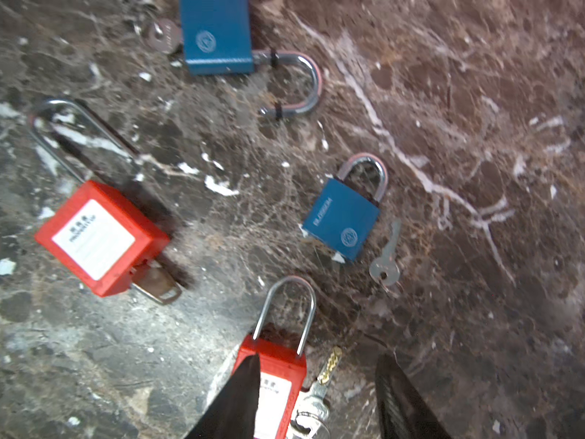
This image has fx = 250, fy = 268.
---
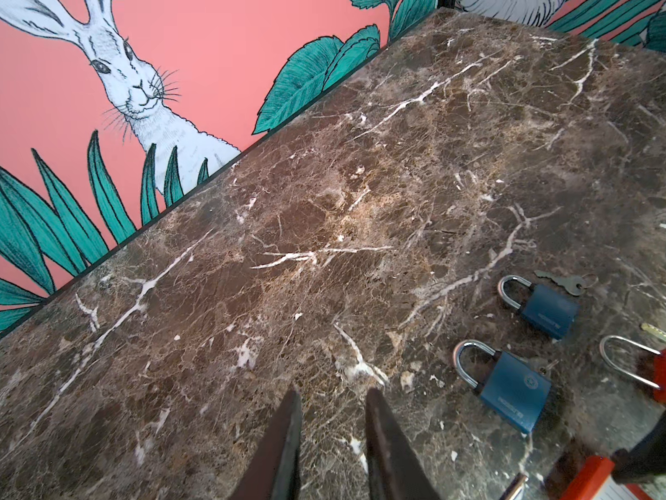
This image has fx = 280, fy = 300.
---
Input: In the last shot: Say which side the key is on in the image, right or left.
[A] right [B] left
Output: [A] right
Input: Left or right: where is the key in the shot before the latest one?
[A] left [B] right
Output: [B] right
